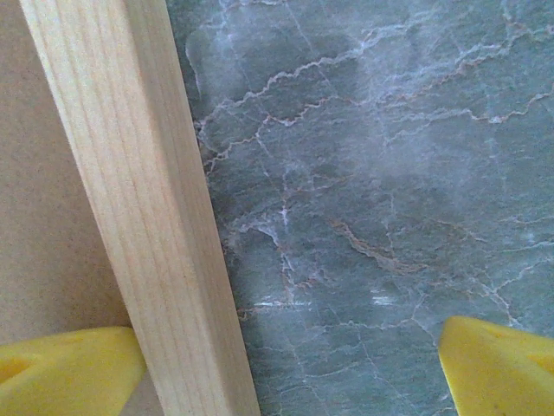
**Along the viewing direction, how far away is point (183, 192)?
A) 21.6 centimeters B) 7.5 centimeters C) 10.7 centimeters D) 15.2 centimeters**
B)

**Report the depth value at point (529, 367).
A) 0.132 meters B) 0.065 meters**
B)

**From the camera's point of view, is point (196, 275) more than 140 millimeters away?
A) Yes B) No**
B)

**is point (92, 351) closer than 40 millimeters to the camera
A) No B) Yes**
A)

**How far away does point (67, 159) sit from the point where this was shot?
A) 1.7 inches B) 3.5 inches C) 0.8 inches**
B)

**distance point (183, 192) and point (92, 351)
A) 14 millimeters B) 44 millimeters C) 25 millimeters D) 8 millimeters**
B)

